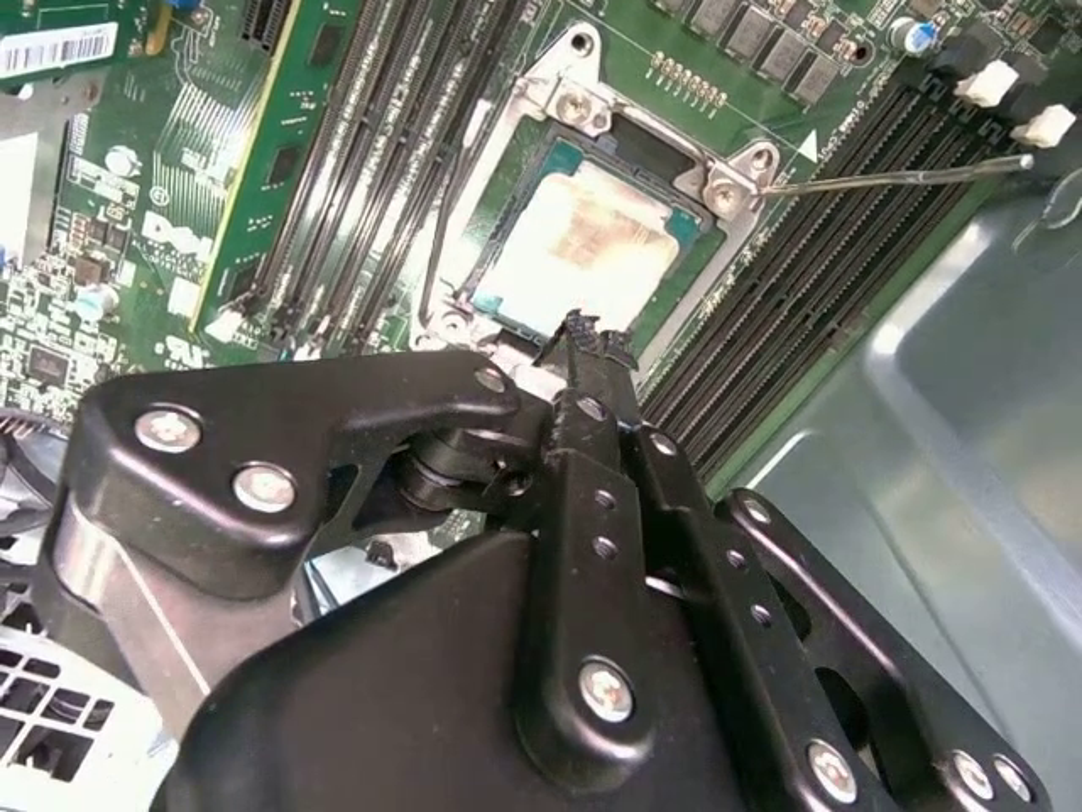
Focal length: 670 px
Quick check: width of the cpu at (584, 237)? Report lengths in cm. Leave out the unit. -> 4.3
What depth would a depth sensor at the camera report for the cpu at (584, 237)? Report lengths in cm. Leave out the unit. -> 18.1
